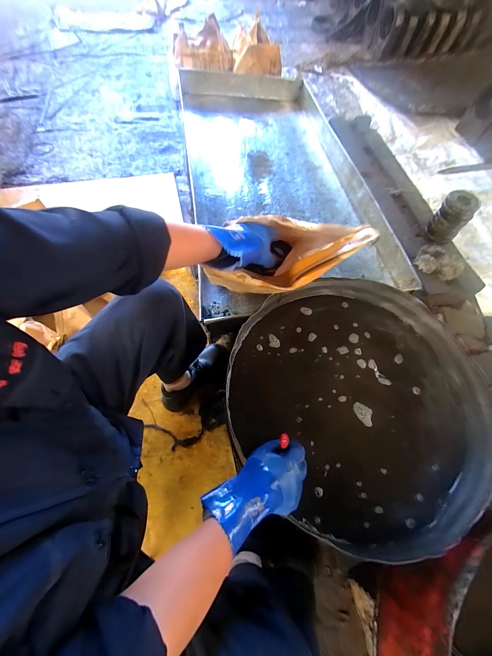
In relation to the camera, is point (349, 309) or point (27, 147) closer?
point (349, 309)

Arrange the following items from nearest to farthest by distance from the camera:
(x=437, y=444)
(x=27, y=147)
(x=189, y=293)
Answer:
(x=437, y=444) < (x=189, y=293) < (x=27, y=147)

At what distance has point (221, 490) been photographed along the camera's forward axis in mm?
384

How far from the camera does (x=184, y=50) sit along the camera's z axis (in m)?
1.47

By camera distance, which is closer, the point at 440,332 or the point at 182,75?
the point at 440,332

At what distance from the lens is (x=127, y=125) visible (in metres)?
1.51

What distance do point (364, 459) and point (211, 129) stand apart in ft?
4.89

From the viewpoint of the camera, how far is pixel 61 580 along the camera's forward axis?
18.8cm

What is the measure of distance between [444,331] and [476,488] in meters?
0.33

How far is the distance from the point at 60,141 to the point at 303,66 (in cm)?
162.2

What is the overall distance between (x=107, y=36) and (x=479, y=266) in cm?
284.0

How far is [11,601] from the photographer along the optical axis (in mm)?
161

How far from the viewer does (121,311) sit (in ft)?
1.49

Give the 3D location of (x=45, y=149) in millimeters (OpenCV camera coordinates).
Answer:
(-1103, -981, 1421)

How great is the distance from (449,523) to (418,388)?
26.3 cm

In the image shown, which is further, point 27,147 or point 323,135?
point 27,147

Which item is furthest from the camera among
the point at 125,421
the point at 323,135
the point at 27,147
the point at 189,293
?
the point at 27,147

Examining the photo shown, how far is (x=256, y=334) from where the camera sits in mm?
660

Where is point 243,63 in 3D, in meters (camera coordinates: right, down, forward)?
(-0.015, -1.440, 1.407)

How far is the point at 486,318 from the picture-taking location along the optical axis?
1018mm

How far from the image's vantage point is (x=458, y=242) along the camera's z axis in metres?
1.26

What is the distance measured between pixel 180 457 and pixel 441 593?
24.74 inches

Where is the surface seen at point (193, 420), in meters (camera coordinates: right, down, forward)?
(-0.168, 0.295, 0.826)
